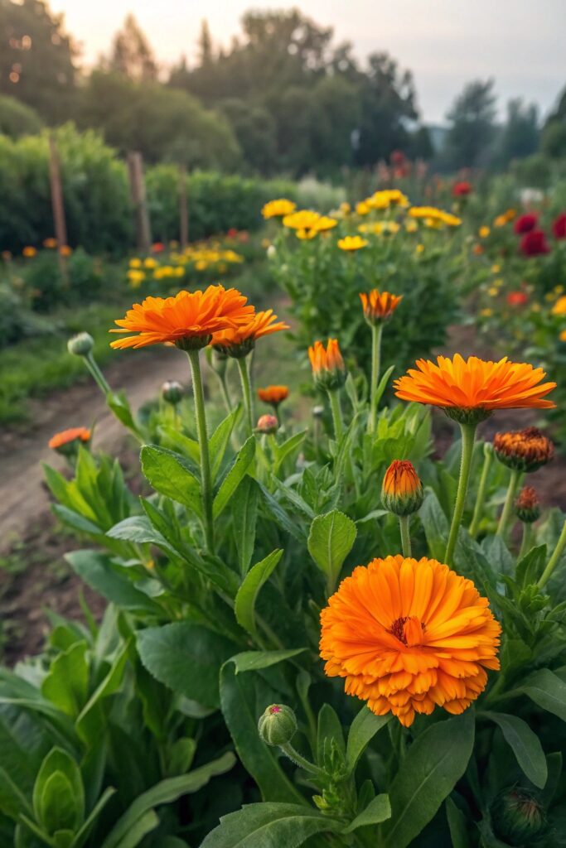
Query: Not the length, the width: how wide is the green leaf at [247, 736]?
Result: 27mm
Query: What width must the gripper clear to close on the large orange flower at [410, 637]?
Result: 74mm
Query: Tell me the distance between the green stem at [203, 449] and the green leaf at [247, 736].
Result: 138mm
